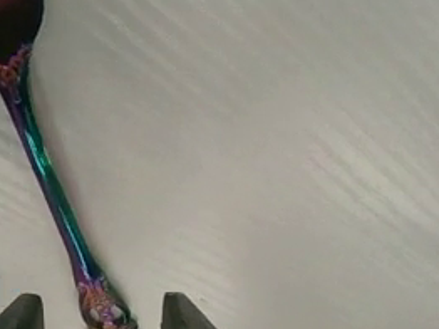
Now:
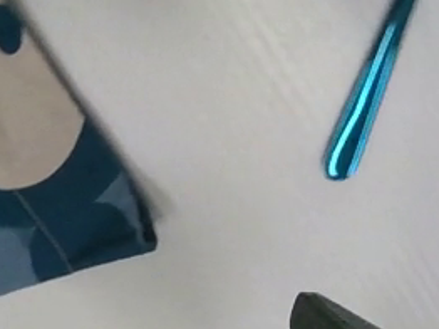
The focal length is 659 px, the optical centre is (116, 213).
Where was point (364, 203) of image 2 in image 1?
hidden
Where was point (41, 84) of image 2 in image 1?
out of view
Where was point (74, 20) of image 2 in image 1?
out of view
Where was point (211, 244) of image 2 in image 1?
out of view
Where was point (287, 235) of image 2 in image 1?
out of view
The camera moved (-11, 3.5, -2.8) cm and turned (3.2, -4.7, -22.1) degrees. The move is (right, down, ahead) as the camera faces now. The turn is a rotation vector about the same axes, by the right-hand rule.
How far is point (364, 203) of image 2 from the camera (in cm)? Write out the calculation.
Same point in image 1: hidden, so can't triangulate
Depth by eye ≈ 23.6 cm
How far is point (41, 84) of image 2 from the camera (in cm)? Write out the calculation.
Same point in image 1: out of view, so can't triangulate
Depth by eye ≈ 23.9 cm
